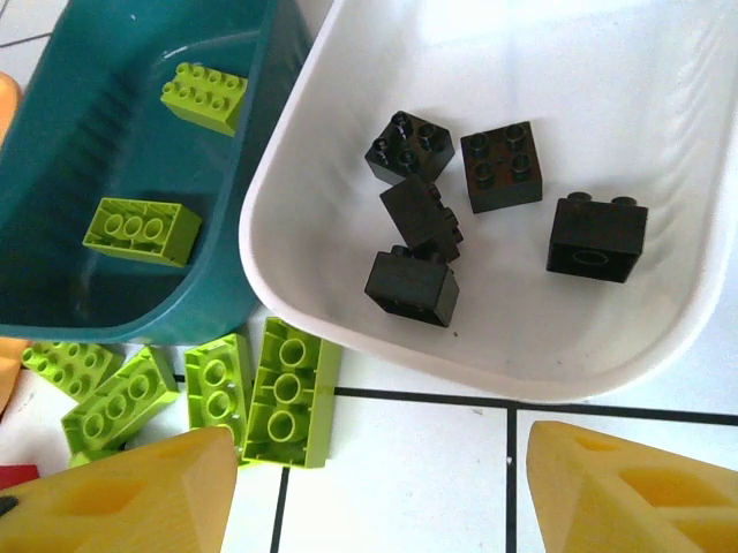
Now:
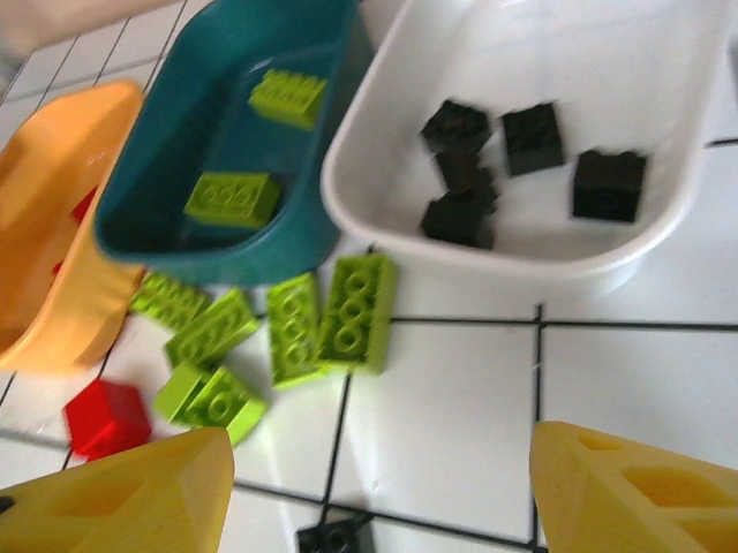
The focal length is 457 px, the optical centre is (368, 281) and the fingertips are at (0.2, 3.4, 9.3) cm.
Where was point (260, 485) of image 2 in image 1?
out of view
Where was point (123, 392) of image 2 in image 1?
[20, 472]
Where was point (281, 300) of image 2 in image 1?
[204, 365]
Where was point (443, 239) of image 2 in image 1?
[392, 308]
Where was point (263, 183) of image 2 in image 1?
[177, 213]
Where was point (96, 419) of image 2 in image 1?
out of view
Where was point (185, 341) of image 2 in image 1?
[89, 413]
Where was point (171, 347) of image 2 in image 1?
[72, 420]
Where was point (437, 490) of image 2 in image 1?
out of view
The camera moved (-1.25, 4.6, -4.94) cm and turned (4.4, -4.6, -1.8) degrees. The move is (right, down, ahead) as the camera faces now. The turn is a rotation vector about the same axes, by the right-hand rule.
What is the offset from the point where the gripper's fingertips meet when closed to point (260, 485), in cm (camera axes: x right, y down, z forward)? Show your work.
Same point in image 1: out of view, so can't triangulate
Depth ~ 24.7 cm
Right of the camera = (x - centre x) * depth / focal length = (260 - 368) * 24.7 / 457 = -5.8 cm
Down from the camera = (y - centre y) * depth / focal length = (485 - 281) * 24.7 / 457 = 11.0 cm
From the fingertips = (right, down, depth) - fingertips = (-5.8, 11.0, 24.7) - (0.2, 3.4, 9.3) = (-6.0, 7.6, 15.4) cm
Between the fingers? no
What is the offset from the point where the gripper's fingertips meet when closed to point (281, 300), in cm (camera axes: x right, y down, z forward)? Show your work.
Same point in image 1: (204, 365)
Lens distortion: small
With the camera's turn undone = (204, 365) rotated by (-4.4, 4.6, 1.8) degrees = (239, 395)
Disparity in y = 395 - 300 = 95 px
Pixels from centre = 395 - 281 = 114 px
Depth = (focal length * move down - pixels from centre * move ahead) / disparity = (457 * 4.6 - 114 * (-4.94)) / 95 = (2102.2 - (-563.16)) / 95 = 2665.36 / 95 = 28.1 cm
Right of the camera = (x - centre x) * depth / focal length = (281 - 368) * 28.1 / 457 = -5.3 cm
Down from the camera = (y - centre y) * depth / focal length = (300 - 281) * 28.1 / 457 = 1.2 cm
From the fingertips = (right, down, depth) - fingertips = (-5.3, 1.2, 28.1) - (0.2, 3.4, 9.3) = (-5.5, -2.2, 18.8) cm
Between the fingers? no
